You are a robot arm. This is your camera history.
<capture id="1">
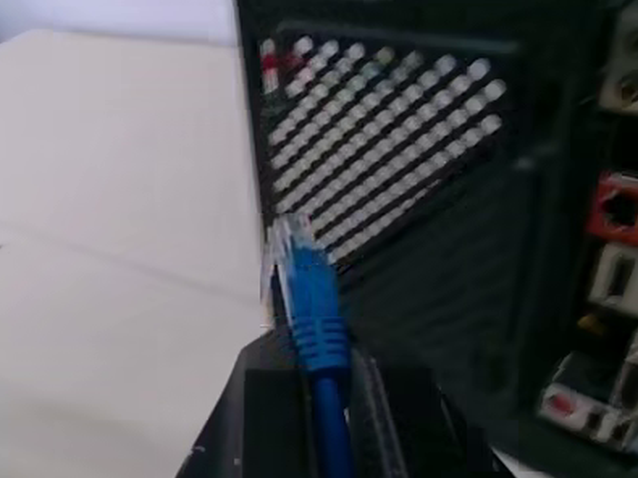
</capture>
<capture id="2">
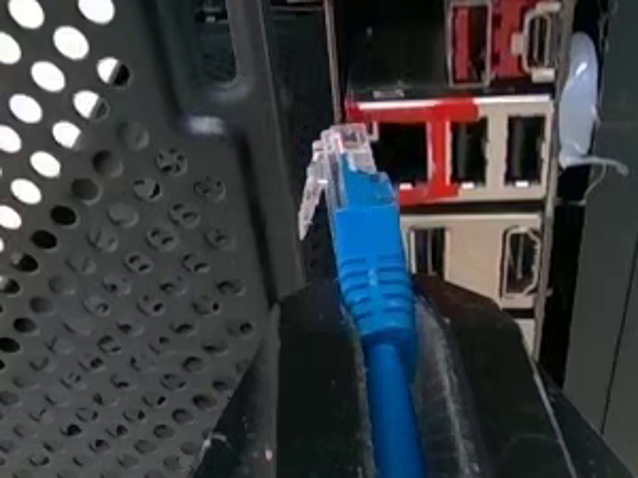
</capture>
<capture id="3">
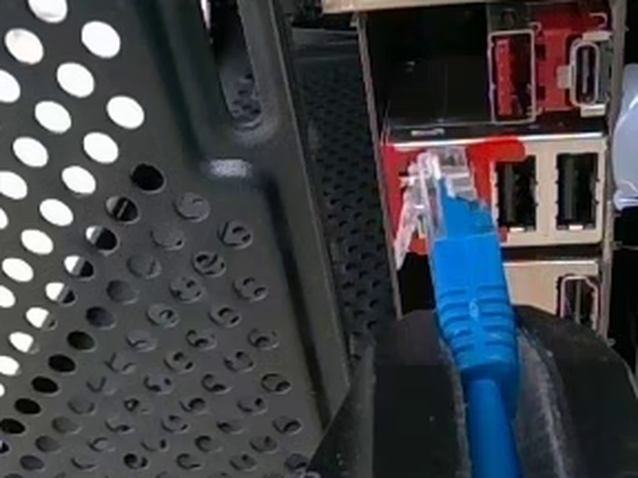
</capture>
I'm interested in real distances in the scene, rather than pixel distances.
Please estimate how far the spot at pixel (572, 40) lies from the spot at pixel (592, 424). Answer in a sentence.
It's about 2.5 inches.
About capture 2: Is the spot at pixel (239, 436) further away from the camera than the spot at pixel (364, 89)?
No
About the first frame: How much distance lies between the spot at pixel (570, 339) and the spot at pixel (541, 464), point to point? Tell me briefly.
roughly 2.6 inches
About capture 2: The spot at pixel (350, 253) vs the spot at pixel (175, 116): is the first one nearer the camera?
Yes
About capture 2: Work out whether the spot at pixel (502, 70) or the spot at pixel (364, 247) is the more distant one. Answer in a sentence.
It would be the spot at pixel (502, 70).
